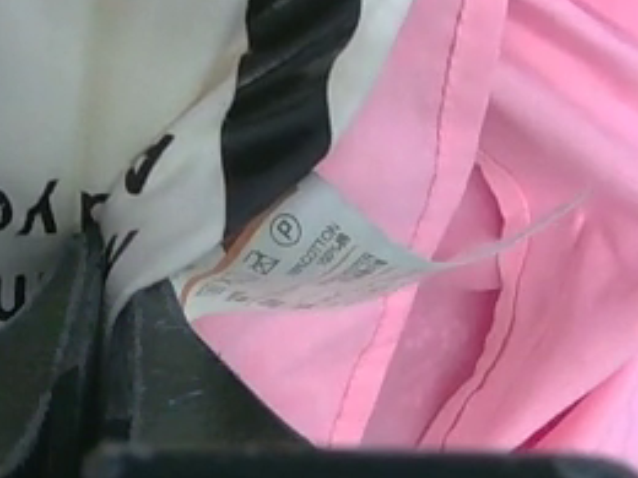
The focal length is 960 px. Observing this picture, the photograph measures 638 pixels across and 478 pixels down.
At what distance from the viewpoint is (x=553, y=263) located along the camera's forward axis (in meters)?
0.257

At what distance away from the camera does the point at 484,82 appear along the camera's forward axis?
0.224 m

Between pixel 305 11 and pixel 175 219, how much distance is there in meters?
0.041

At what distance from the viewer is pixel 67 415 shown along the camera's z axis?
0.083 meters

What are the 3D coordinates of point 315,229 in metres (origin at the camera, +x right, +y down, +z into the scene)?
(-0.001, -0.002, 0.160)

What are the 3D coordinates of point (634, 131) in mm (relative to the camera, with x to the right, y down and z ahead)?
(73, -26, 240)

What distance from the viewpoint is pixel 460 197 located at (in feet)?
0.800

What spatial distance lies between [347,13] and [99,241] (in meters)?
0.053

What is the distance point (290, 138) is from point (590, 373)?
0.451 feet

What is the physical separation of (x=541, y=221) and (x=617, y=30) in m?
0.050

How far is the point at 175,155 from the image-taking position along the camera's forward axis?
0.457ft

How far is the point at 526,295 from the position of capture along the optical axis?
25.8 cm

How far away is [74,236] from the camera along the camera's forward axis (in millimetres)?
143

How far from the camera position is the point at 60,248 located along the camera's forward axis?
0.511ft

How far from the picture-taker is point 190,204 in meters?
0.136

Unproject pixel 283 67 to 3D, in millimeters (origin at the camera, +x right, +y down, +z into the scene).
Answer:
(-6, -27, 148)

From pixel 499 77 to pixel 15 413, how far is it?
0.564ft
